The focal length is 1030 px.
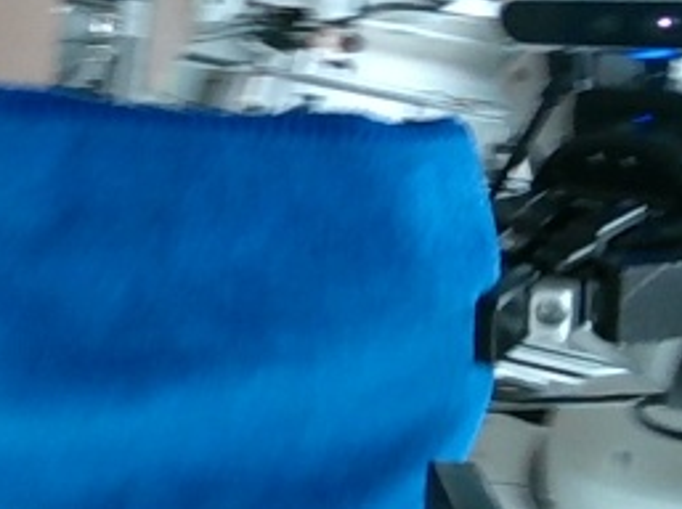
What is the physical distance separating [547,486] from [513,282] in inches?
11.47

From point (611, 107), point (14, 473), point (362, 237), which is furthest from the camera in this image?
point (611, 107)

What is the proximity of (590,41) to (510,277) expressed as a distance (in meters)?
0.120

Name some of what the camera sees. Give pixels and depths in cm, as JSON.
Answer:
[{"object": "towel", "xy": [179, 314], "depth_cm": 31.7}]

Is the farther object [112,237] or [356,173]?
[356,173]

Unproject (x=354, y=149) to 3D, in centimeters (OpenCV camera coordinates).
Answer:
(0.4, -3.4, 33.7)

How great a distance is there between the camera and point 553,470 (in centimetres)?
59.9

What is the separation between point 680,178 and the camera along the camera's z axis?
14.93 inches

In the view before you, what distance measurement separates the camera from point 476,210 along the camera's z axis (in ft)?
1.140

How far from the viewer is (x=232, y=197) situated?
32.4 centimetres

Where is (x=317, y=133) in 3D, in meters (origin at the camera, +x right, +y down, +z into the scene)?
(-0.008, -0.039, 0.335)

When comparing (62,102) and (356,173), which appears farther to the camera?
(356,173)

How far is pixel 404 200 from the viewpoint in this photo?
0.338 metres

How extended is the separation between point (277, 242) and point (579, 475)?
0.323 m

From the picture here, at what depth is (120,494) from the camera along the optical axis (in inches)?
12.41

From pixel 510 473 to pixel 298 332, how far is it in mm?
324

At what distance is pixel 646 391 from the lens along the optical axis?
464mm

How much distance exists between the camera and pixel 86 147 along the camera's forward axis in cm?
31.3
